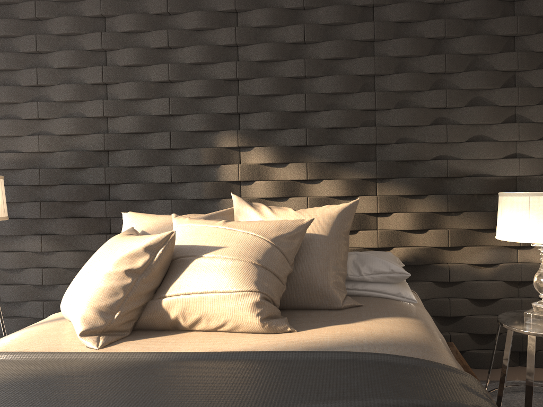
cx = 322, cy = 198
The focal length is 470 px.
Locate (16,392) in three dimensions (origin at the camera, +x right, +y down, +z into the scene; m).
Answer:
(-0.77, 0.48, 1.16)

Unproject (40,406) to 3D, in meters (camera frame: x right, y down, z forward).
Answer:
(-0.66, 0.49, 1.09)

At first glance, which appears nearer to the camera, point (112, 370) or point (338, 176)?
point (112, 370)

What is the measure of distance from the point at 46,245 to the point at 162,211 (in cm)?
74

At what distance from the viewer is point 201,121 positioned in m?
2.72

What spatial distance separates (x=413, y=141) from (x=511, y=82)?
2.12 feet

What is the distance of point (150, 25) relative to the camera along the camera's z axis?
2.75m

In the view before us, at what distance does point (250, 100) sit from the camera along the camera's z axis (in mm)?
2716

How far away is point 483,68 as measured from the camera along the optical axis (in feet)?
8.74

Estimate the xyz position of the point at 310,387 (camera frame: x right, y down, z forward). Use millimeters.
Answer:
(-31, 469, 1158)

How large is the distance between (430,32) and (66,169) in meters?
2.29

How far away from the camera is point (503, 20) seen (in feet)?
8.63

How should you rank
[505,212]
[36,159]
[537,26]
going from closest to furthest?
[505,212], [537,26], [36,159]

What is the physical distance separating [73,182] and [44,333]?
1.30 metres

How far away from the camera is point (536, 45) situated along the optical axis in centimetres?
263

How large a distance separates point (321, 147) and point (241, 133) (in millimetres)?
474

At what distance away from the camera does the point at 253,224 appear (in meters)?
1.88

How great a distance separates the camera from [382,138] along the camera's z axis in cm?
267

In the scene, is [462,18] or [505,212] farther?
[462,18]

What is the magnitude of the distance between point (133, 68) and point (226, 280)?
172 cm

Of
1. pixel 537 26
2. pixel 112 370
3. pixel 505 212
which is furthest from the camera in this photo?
pixel 537 26

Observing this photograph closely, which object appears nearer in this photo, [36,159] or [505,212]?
[505,212]

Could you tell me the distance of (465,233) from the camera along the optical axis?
2663 mm
